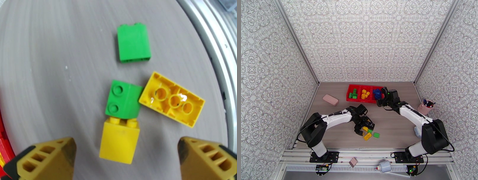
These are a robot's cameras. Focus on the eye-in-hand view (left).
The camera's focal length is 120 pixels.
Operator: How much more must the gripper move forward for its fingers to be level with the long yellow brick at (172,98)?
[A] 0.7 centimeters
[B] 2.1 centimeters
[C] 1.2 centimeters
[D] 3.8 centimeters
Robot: D
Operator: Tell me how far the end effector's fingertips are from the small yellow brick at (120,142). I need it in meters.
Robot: 0.012 meters
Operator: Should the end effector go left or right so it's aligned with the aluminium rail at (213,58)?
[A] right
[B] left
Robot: A
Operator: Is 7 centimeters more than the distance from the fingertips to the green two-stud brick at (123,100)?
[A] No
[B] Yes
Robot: B
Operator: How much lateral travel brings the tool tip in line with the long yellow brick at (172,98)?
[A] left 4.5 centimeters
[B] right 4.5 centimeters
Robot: B
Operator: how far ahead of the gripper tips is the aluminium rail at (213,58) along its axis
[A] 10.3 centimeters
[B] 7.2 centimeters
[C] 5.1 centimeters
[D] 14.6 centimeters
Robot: B
